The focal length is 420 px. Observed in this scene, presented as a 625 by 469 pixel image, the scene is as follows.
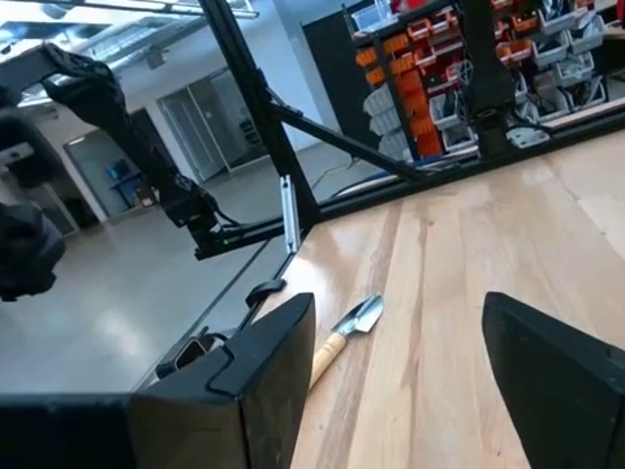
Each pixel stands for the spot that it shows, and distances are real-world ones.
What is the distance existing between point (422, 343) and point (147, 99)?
5422mm

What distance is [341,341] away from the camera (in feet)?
1.360

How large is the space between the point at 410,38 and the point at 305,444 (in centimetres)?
242.6

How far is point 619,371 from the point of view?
0.059m

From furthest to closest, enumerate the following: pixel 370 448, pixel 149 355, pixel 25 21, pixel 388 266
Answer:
pixel 25 21, pixel 149 355, pixel 388 266, pixel 370 448

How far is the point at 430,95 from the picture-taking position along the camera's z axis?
2464 mm

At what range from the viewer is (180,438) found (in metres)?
0.045

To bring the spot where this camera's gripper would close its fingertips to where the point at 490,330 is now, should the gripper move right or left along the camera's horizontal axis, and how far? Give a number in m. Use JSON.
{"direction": "right", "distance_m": 0.021}

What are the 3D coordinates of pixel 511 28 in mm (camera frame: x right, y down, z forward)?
(995, -1037, 2009)

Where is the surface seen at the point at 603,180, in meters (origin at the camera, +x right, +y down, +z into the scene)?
(0.367, -0.068, 0.493)

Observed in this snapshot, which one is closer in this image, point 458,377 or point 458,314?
point 458,377

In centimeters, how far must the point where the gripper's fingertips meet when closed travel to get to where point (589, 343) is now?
4.6

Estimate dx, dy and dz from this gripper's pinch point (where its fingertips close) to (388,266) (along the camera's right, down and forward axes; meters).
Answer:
(0.077, 0.022, 0.430)

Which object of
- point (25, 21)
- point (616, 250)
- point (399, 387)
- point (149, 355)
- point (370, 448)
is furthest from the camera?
point (25, 21)

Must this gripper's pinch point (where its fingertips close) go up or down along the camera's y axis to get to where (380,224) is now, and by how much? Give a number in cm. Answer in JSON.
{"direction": "up", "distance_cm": 3.5}

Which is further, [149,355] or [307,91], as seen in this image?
[307,91]

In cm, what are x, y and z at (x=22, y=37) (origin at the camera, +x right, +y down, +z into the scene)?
(-292.7, -200.8, 458.5)

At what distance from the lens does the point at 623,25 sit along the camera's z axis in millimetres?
1874

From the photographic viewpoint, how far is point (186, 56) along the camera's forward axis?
5018mm

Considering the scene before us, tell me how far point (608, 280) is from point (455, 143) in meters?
2.124

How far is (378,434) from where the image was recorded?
0.303 metres

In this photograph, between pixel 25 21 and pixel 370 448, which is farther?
pixel 25 21

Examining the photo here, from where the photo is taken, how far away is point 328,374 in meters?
0.391

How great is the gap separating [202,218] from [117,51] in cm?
504.8

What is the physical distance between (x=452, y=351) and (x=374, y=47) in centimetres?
257.4

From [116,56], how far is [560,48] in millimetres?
4789

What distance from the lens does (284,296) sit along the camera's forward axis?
23.21 inches
